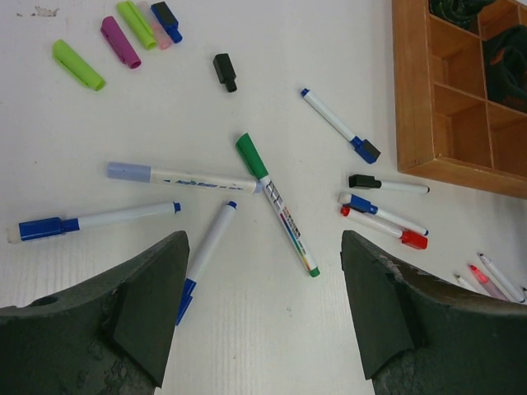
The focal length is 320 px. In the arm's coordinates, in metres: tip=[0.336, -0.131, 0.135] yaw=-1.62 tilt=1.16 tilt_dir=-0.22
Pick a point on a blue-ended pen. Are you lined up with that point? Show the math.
Blue-ended pen: pixel (50, 226)
Spot straight below the gripper: (210, 255)
Gap right in the picture: about -0.109 m
Gap up in the picture: about 0.016 m
Picture right, in the arm's axes = (cos(yaw), sin(yaw)) = (cos(-1.62), sin(-1.62)) = (-0.049, -0.999)
Picture up, in the arm's axes = (-sin(yaw), cos(yaw)) = (0.999, -0.049)
Move = gap right * picture right + gap up * picture up = -0.109 * (-0.049, -0.999) + 0.016 * (0.999, -0.049) = (0.021, 0.108) m
Target = tip + move = (0.336, -0.131) + (0.021, 0.108) = (0.357, -0.023) m
Distance to move = sqrt(0.021^2 + 0.108^2) = 0.110 m
Lined up (within 0.02 m)? 0.110 >= 0.02, so no
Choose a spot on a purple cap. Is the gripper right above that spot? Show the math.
Purple cap: pixel (110, 29)
Spot straight below the gripper: (210, 255)
Gap right in the picture: about -0.090 m
Gap up in the picture: about 0.175 m
Picture right, in the arm's axes = (cos(yaw), sin(yaw)) = (cos(-1.62), sin(-1.62)) = (-0.049, -0.999)
Picture up, in the arm's axes = (-sin(yaw), cos(yaw)) = (0.999, -0.049)
Move = gap right * picture right + gap up * picture up = -0.090 * (-0.049, -0.999) + 0.175 * (0.999, -0.049) = (0.179, 0.081) m
Target = tip + move = (0.336, -0.131) + (0.179, 0.081) = (0.515, -0.050) m
Distance to move = sqrt(0.179^2 + 0.081^2) = 0.196 m
Lined up (within 0.02 m)? 0.196 >= 0.02, so no
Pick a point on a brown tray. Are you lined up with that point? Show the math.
Brown tray: pixel (458, 137)
Spot straight below the gripper: (210, 255)
Gap right in the picture: about 0.294 m
Gap up in the picture: about 0.145 m
Picture right, in the arm's axes = (cos(yaw), sin(yaw)) = (cos(-1.62), sin(-1.62)) = (-0.049, -0.999)
Picture up, in the arm's axes = (-sin(yaw), cos(yaw)) = (0.999, -0.049)
Move = gap right * picture right + gap up * picture up = 0.294 * (-0.049, -0.999) + 0.145 * (0.999, -0.049) = (0.130, -0.301) m
Target = tip + move = (0.336, -0.131) + (0.130, -0.301) = (0.466, -0.432) m
Distance to move = sqrt(0.130^2 + (-0.301)^2) = 0.328 m
Lined up (within 0.02 m)? 0.328 >= 0.02, so no
